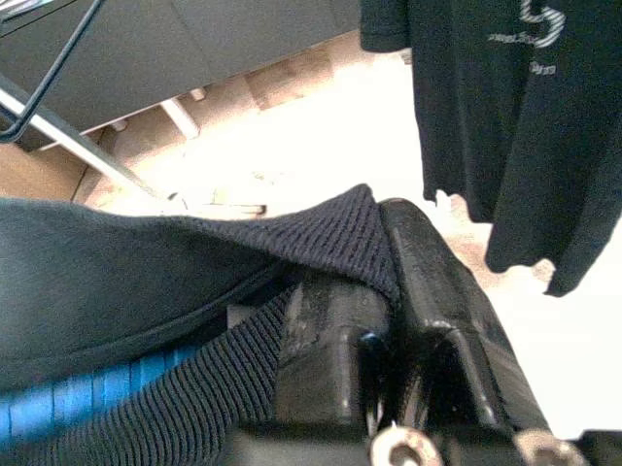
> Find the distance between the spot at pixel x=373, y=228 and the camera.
69 millimeters
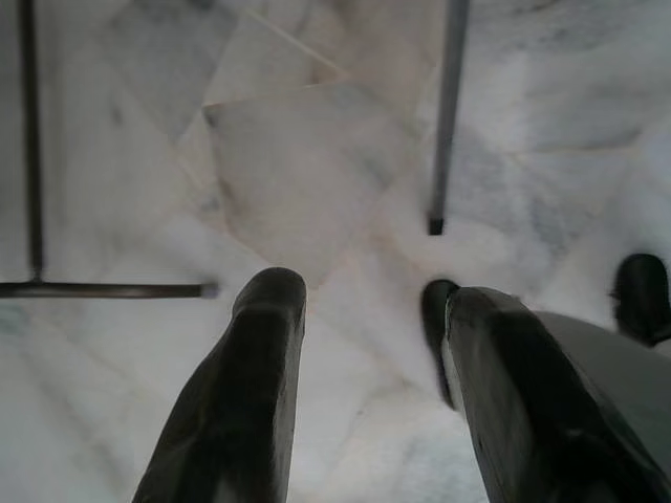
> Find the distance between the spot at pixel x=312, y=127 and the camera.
660 millimeters
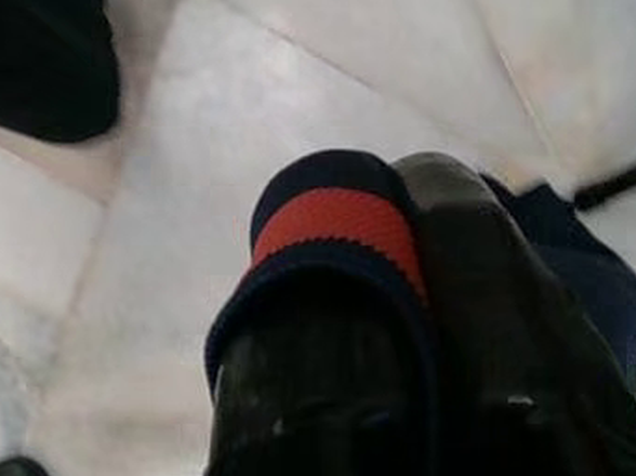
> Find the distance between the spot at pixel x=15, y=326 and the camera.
685 millimeters
